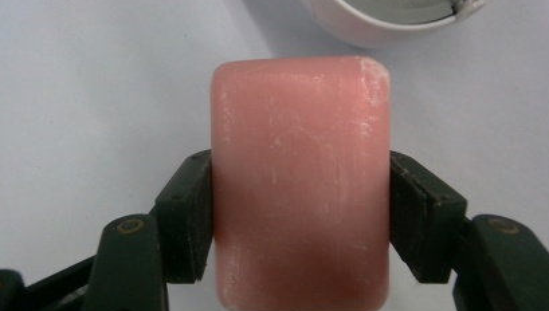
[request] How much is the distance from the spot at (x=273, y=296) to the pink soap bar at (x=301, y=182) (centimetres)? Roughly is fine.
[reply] 3 cm.
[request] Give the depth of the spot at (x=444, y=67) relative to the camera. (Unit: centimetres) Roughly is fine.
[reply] 14 cm.
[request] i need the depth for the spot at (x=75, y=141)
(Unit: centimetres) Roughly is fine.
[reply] 15 cm.
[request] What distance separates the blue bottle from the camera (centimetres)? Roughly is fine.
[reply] I can't see the blue bottle here.
